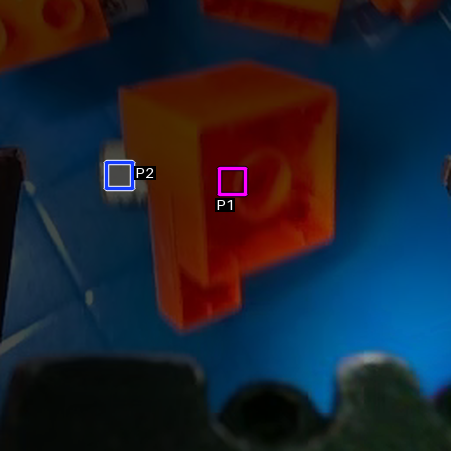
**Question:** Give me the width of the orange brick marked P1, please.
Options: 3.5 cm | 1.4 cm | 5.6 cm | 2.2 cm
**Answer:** 3.5 cm

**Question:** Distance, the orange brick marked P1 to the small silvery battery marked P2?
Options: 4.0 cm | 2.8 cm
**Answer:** 2.8 cm

